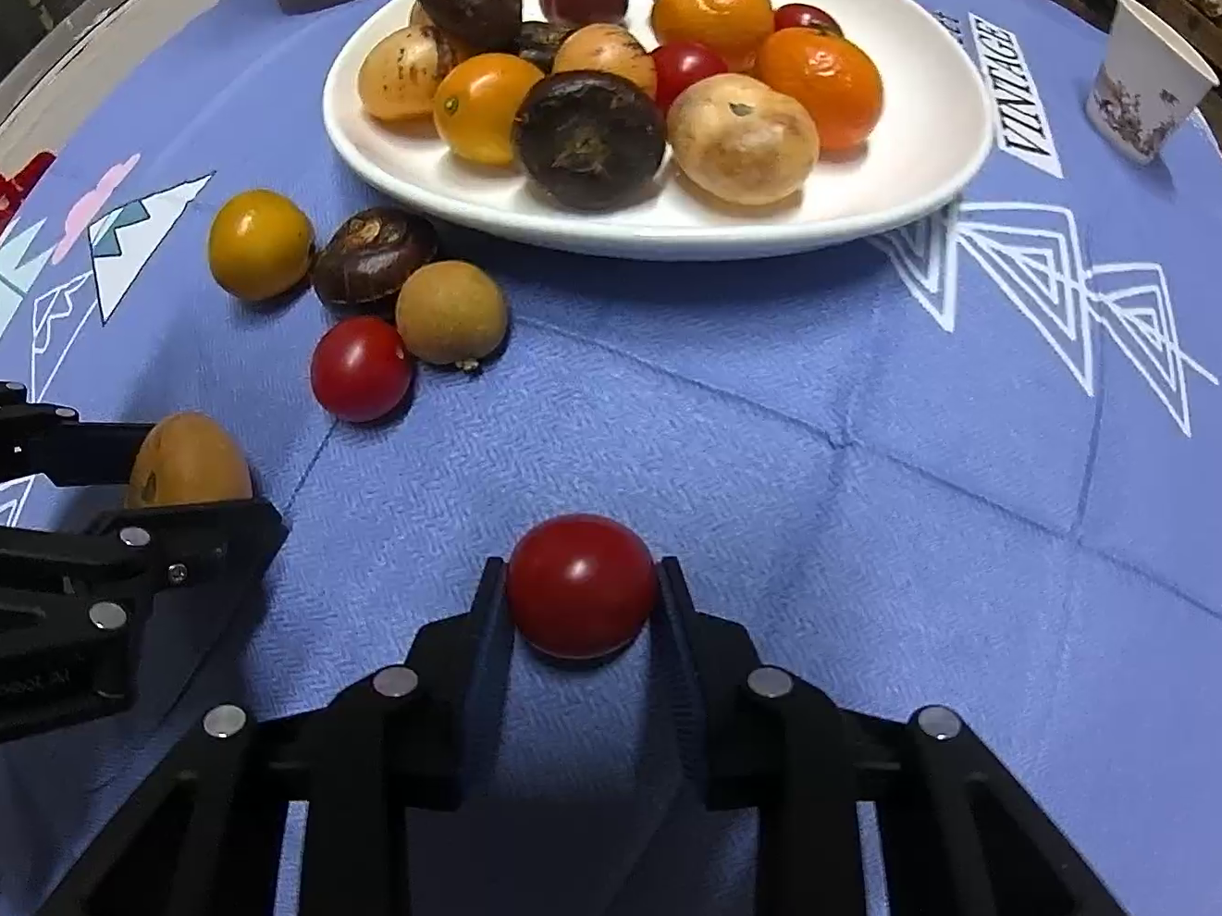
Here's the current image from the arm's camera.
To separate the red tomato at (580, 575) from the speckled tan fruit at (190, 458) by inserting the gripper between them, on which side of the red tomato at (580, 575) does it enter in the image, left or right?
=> left
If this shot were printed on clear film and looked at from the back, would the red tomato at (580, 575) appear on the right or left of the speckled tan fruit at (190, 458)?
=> left
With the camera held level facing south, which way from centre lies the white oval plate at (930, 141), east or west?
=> west
